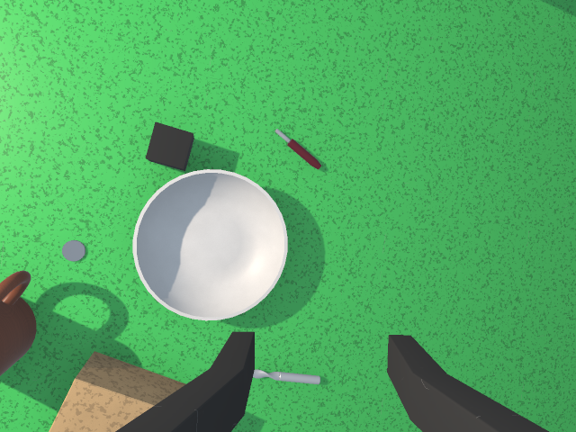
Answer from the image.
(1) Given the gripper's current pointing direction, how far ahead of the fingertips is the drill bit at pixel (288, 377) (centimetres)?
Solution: Close to 24.8 cm.
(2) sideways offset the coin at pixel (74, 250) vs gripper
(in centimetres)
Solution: My estimate is 21.2 cm to the left.
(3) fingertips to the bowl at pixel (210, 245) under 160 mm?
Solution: No.
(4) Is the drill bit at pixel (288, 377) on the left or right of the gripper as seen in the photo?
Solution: Left, as far as I can tell.
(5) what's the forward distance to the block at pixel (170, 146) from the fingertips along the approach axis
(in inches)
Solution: Close to 8.1 in.
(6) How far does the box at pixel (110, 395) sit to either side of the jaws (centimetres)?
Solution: Probably 16.0 cm to the left.
